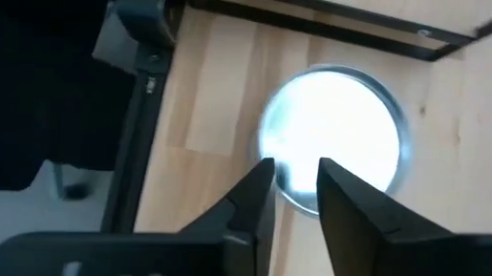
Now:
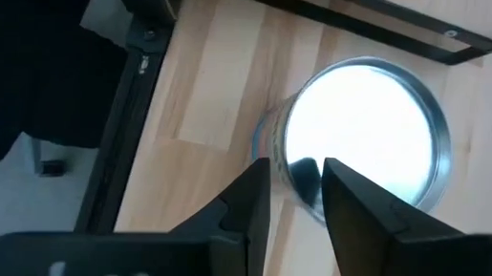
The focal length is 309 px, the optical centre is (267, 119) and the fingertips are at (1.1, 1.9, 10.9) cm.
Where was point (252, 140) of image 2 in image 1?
[253, 146]
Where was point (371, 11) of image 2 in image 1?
[351, 20]
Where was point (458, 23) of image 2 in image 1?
[429, 23]
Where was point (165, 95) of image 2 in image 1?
[171, 111]
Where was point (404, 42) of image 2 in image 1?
[386, 44]
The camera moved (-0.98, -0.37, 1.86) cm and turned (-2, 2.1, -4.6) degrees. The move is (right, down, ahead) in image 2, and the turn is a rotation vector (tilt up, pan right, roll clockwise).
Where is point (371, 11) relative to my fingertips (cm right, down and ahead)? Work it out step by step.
Match in image 1: (351, 20)
Lens distortion: small
Without the rotation = (351, 20) rotated by (2, -2.1, 4.6) degrees = (348, 16)
Disparity in x = 348 - 371 = -23 px
Pixels from centre = 348 - 267 = 81 px
Depth = (focal length · move right - pixels from centre · move ahead) / disparity = (309 · (-0.98) - 81 · 1.86) / (-23) = (-302.82 - 150.66) / (-23) = -453.48 / (-23) = 19.7 cm
Right of the camera = (x - centre x) · depth / focal length = (371 - 267) · 19.7 / 309 = 6.6 cm
Down from the camera = (y - centre y) · depth / focal length = (11 - 119) · 19.7 / 309 = -6.9 cm
From the fingertips = (right, down, depth) - fingertips = (6.6, -6.9, 19.7) - (1.1, 1.9, 10.9) = (5.5, -8.8, 8.8) cm
Between the fingers? no
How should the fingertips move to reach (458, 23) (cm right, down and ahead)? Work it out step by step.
Match in image 1: (429, 23)
Lens distortion: small
Without the rotation = (429, 23) rotated by (2, -2.1, 4.6) degrees = (424, 26)
Disparity in x = 424 - 458 = -34 px
Pixels from centre = 424 - 267 = 157 px
Depth = (focal length · move right - pixels from centre · move ahead) / disparity = (309 · (-0.98) - 157 · 1.86) / (-34) = (-302.82 - 292.02) / (-34) = -594.84 / (-34) = 17.5 cm
Right of the camera = (x - centre x) · depth / focal length = (458 - 267) · 17.5 / 309 = 10.8 cm
Down from the camera = (y - centre y) · depth / focal length = (23 - 119) · 17.5 / 309 = -5.4 cm
From the fingertips = (right, down, depth) - fingertips = (10.8, -5.4, 17.5) - (1.1, 1.9, 10.9) = (9.7, -7.3, 6.6) cm
Between the fingers? no
